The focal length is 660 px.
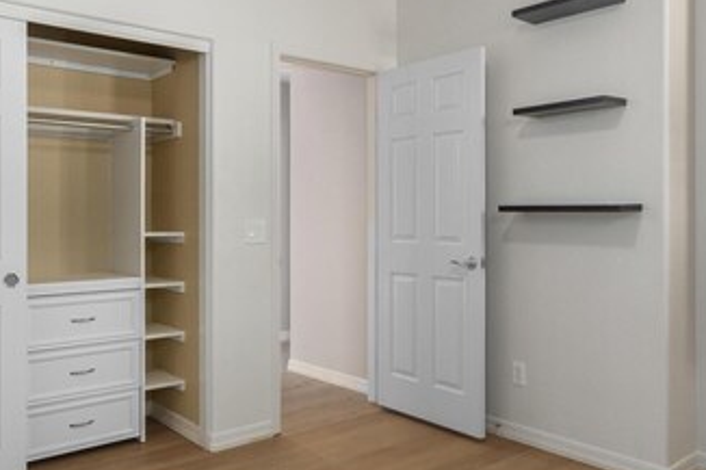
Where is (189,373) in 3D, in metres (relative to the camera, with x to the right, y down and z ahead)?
(-0.90, 0.75, 3.59)

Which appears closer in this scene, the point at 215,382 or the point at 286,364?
the point at 215,382

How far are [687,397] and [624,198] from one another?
98 centimetres

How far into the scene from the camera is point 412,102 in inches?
156

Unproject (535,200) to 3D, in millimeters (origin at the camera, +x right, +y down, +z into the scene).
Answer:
(951, -192, 3606)

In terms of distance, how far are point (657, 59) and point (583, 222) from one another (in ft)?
2.72

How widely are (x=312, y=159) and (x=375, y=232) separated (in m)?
1.00

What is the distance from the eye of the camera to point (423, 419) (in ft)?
13.1

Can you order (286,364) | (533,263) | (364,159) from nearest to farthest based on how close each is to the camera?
(533,263)
(364,159)
(286,364)

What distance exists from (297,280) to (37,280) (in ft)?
7.14

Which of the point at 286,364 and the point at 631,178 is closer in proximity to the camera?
the point at 631,178

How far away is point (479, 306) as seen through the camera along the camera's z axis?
3.68m

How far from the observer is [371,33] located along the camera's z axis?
4.13m

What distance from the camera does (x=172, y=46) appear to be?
3252mm

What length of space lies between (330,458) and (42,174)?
2.12 m

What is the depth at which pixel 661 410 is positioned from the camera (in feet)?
10.4

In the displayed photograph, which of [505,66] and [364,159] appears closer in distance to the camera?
[505,66]

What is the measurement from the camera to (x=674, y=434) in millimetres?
3228

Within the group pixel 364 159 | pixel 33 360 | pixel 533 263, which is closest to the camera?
pixel 33 360

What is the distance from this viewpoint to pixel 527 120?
143 inches

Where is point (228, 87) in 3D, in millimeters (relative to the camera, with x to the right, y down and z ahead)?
(-670, -787, 3426)

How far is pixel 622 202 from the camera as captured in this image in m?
3.26

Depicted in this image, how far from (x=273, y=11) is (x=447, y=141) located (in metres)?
1.22
